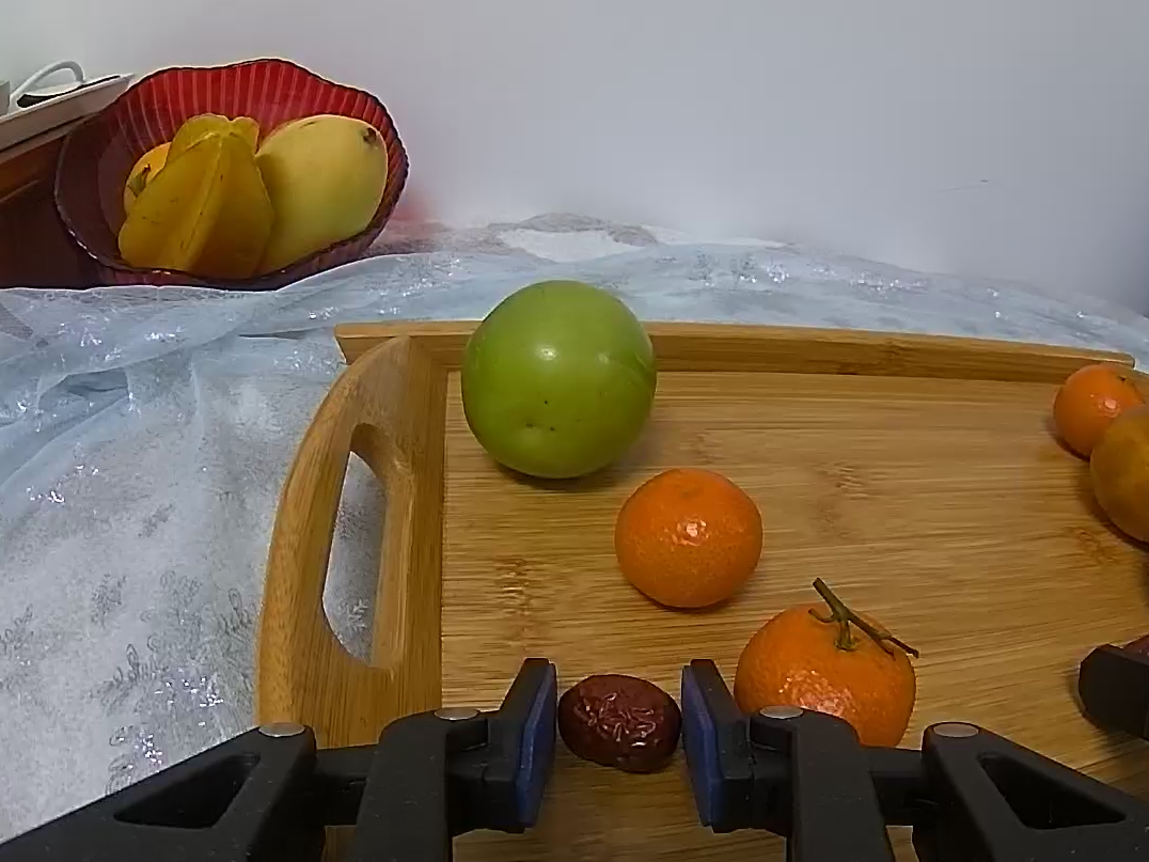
the green fruit at (561, 372) real width: 56 millimeters
which farther the green fruit at (561, 372) vs the bamboo tray: The bamboo tray
nearer the camera, the red bowl or the dark purple round fruit at (614, 719): The dark purple round fruit
